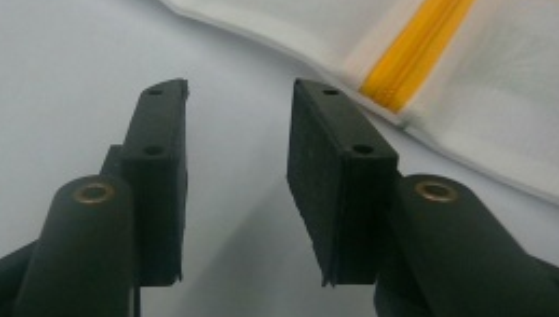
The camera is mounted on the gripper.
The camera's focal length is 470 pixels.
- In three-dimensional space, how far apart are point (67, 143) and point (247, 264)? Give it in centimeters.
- The distance of point (67, 143) from point (247, 264) is about 6.9 cm.
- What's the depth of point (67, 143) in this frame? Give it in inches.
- The depth of point (67, 143) is 5.6 in.
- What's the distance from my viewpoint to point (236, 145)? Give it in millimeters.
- Measured from the camera, point (236, 145) is 143 mm away.
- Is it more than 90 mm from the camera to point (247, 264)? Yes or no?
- Yes
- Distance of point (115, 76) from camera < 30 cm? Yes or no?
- Yes
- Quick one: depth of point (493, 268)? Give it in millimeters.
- From where the picture was taken, point (493, 268) is about 66 mm away.
